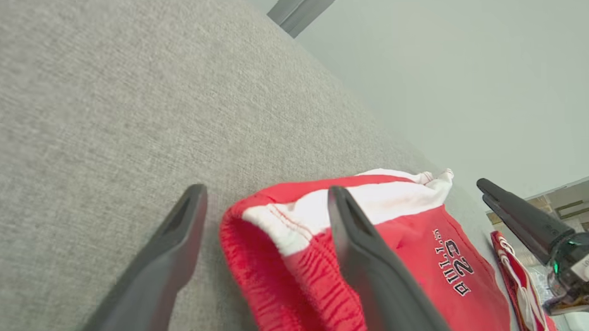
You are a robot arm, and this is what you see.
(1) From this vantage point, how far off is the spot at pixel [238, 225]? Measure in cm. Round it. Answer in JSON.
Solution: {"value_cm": 12}
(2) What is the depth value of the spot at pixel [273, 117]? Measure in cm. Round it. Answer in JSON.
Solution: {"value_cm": 20}
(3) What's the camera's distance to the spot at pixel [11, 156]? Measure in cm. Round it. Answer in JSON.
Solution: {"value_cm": 9}
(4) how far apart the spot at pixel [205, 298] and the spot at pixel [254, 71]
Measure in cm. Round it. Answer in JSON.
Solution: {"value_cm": 16}
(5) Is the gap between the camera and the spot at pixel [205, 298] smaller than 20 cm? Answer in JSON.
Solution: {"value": true}
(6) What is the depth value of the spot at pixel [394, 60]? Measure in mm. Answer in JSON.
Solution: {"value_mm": 678}
